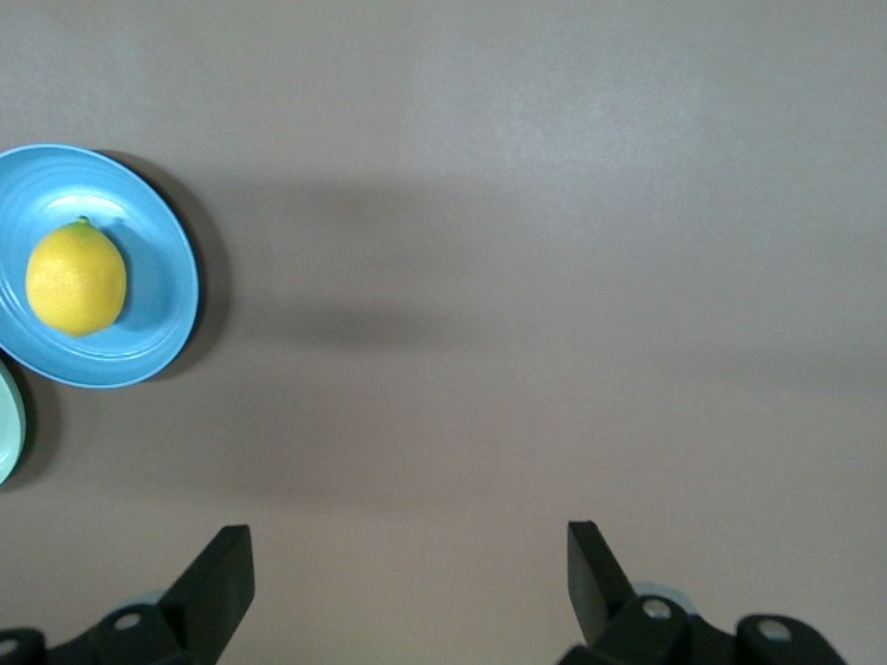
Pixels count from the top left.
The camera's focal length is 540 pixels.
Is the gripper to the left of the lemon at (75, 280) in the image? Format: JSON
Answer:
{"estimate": false}
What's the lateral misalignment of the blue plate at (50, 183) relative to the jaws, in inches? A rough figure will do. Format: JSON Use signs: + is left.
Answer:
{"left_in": 12}
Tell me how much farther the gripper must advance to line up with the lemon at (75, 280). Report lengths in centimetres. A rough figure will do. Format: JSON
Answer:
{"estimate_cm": 24}
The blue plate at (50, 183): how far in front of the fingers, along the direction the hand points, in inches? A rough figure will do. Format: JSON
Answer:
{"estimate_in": 11}
